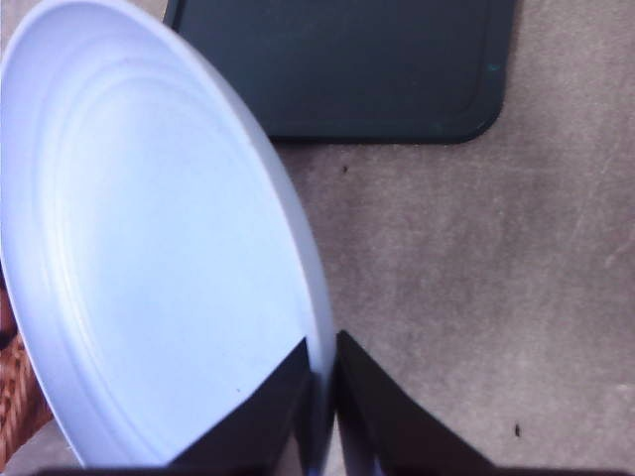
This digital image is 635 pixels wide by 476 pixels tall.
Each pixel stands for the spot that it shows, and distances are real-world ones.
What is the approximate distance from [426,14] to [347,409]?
0.245 meters

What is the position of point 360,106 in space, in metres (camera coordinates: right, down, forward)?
(0.021, -0.079, 0.271)

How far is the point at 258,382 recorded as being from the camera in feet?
0.472

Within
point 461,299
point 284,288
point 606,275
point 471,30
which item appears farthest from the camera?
point 471,30

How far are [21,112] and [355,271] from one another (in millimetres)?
174

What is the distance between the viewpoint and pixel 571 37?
0.756 ft

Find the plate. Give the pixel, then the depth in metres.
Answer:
[160,248], 0.172 metres

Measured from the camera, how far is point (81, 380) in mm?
216

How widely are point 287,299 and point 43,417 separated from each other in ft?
0.909

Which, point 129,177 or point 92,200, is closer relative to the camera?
point 129,177

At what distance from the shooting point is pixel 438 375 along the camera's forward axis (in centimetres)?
22.5

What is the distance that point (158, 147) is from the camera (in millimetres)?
155

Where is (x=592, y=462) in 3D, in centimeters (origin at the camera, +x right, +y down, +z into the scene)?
(11.3, 9.6, 19.1)

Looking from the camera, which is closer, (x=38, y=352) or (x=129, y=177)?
(x=129, y=177)

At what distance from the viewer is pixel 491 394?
213mm

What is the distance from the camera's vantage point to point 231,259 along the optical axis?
0.468 feet

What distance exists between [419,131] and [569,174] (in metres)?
0.078

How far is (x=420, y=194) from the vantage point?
248 mm
